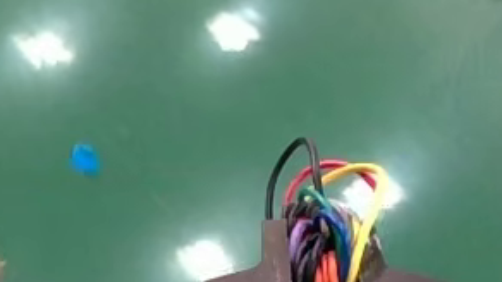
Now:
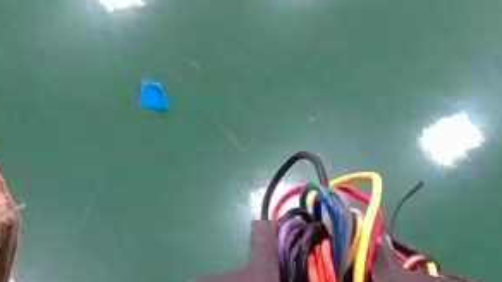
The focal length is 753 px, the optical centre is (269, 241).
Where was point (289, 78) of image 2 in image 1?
[216, 141]
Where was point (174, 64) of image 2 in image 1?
[107, 128]
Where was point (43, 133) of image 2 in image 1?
out of view
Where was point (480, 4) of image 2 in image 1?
[393, 73]
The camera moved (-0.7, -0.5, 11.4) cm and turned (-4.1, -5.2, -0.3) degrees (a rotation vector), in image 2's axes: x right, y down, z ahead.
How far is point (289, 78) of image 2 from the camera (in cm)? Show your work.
Match in image 1: (216, 141)
Lens distortion: small
Without the rotation = (216, 141) rotated by (4.1, 5.2, 0.3) degrees = (285, 86)
Parallax in y = 86 − 78 = 8 px, too small to triangulate
Depth by eye ≈ 190.4 cm
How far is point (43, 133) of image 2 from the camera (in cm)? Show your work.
Match in image 1: out of view, so can't triangulate
Depth by eye ≈ 151.2 cm
